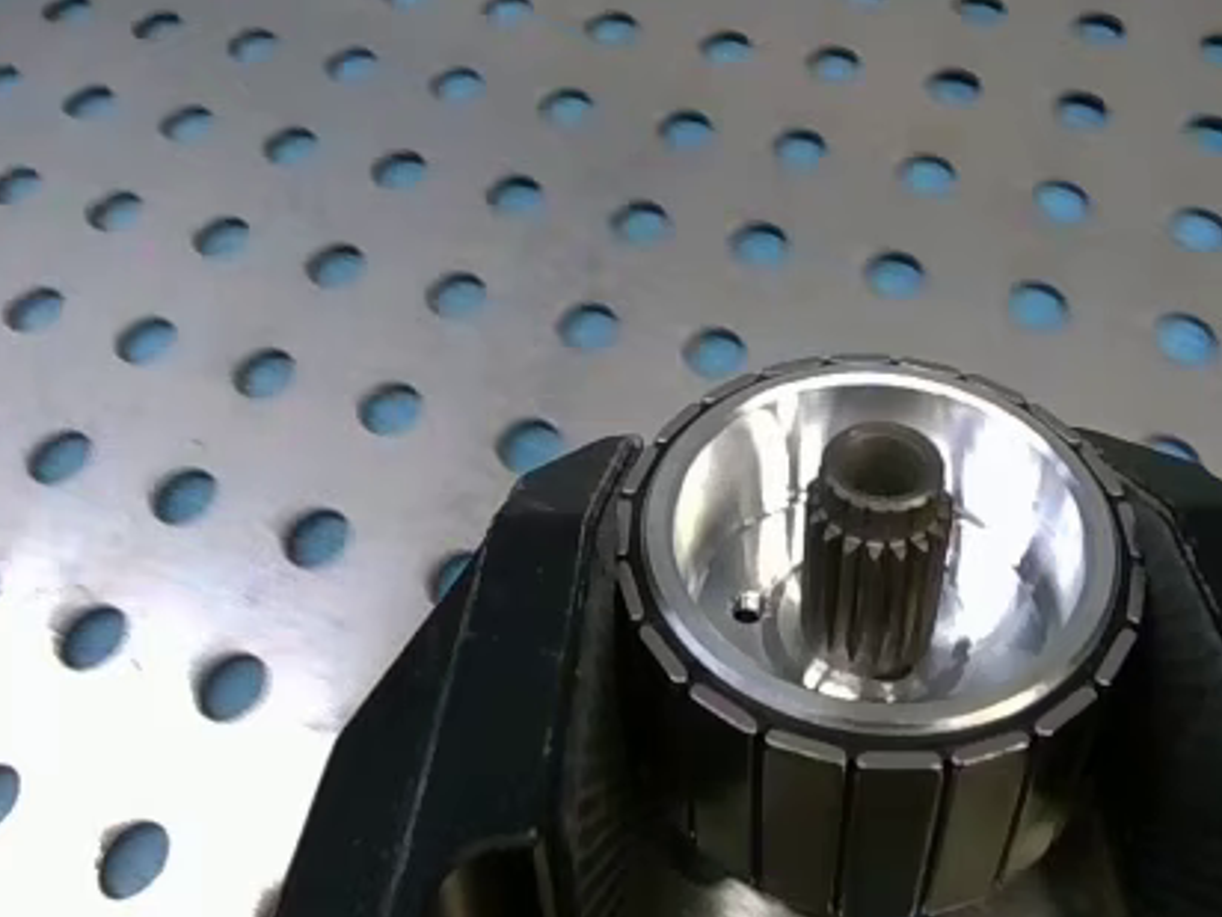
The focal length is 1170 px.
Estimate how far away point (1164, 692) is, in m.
0.075
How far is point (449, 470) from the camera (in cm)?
12.1
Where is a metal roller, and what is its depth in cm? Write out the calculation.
Location: (873, 630)
Opposite edges: (630, 639), (1131, 639)
Apparent size = 1131 − 630 = 501 px
Physical size ≈ 3.2 cm
Distance from the camera = focal length × physical size ÷ apparent size = 1170 × 3.2 ÷ 501 = 7.5 cm
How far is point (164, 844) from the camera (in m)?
0.101
